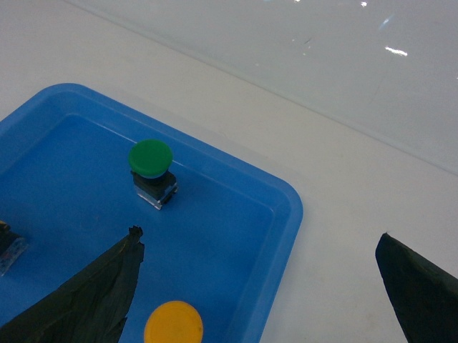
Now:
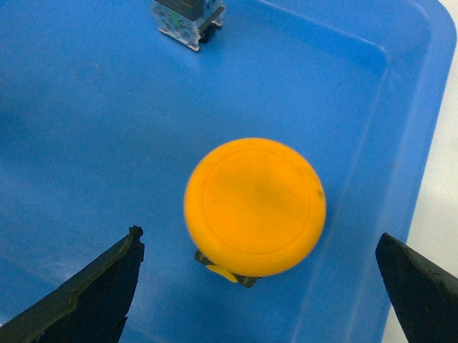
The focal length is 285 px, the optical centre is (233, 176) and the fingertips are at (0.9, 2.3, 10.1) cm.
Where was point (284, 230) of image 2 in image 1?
out of view
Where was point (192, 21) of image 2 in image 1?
[157, 200]
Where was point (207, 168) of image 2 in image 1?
[154, 317]
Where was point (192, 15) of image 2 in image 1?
[157, 197]
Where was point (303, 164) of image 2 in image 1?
[194, 314]
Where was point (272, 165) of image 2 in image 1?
[180, 316]
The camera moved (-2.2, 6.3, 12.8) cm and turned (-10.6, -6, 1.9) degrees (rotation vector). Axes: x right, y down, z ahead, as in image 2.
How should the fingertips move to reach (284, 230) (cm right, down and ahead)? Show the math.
Match in image 1: out of view, so can't triangulate
Depth by eye ≈ 7.6 cm
Right of the camera = (x − centre x) × depth / focal length = (284 − 233) × 7.6 / 285 = 1.4 cm
Down from the camera = (y − centre y) × depth / focal length = (230 − 176) × 7.6 / 285 = 1.4 cm
From the fingertips = (right, down, depth) − fingertips = (1.4, 1.4, 7.6) − (0.9, 2.3, 10.1) = (0.5, -0.9, -2.5) cm
Would the fingertips close on that exact spot? no
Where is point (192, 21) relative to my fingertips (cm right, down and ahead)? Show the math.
Match in image 1: (157, 200)
Lens distortion: small
Corrected for the turn = (157, 200) rotated by (10.6, 6, -1.9) degrees = (188, 149)
Shift in y = 149 − 21 = 128 px
Pixels from centre = 149 − 176 = -27 px
Depth = (focal length × move down − pixels from centre × move ahead) / shift = (285 × 6.3 − (-27) × 12.8) / 128 = (1795.5 − (-345.6)) / 128 = 2141.1 / 128 = 16.7 cm
Right of the camera = (x − centre x) × depth / focal length = (192 − 233) × 16.7 / 285 = -2.4 cm
Down from the camera = (y − centre y) × depth / focal length = (21 − 176) × 16.7 / 285 = -9.1 cm
From the fingertips = (right, down, depth) − fingertips = (-2.4, -9.1, 16.7) − (0.9, 2.3, 10.1) = (-3.3, -11.4, 6.6) cm
Would the fingertips close on that exact spot? no
